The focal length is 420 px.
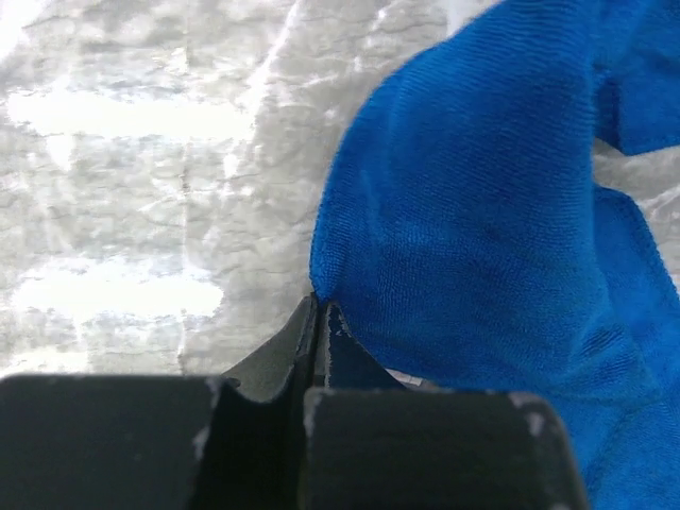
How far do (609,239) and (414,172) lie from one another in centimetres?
8.8

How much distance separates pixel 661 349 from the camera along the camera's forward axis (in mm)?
168

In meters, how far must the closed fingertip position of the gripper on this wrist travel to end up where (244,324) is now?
0.029

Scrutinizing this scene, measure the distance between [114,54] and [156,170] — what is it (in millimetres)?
37

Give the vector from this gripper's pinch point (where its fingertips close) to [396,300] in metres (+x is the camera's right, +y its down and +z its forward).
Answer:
(0.026, -0.003, -0.008)

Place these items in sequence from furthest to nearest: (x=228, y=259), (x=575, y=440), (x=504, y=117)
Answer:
(x=575, y=440)
(x=228, y=259)
(x=504, y=117)

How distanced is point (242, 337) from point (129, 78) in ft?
0.309

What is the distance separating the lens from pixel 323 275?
14.3 centimetres

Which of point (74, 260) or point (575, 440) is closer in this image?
point (74, 260)

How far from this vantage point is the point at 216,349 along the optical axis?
15.4 cm

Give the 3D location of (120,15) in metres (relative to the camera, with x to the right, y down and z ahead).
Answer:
(-0.066, -0.074, 0.125)

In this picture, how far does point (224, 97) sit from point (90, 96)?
4.1cm

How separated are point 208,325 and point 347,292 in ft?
0.172

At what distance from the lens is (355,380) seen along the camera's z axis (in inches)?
3.08

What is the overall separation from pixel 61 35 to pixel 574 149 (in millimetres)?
149

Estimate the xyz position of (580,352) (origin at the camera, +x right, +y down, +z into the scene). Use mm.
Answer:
(84, 33, 143)

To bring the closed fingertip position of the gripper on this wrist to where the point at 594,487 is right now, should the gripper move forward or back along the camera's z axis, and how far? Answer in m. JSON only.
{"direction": "forward", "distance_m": 0.025}

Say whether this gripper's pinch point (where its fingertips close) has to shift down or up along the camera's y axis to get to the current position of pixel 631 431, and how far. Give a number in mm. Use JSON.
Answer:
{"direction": "down", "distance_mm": 56}

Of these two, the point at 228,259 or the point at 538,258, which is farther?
the point at 228,259

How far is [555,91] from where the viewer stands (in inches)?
3.77

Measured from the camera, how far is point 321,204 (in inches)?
5.39

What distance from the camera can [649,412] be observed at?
17.2cm

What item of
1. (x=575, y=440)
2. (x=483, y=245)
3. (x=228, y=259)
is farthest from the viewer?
(x=575, y=440)

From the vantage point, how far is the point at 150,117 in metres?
0.133

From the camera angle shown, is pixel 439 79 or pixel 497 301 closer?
pixel 439 79

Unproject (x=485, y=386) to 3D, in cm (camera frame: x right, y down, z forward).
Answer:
(5.4, 4.8, 15.3)

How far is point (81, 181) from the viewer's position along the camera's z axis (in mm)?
135
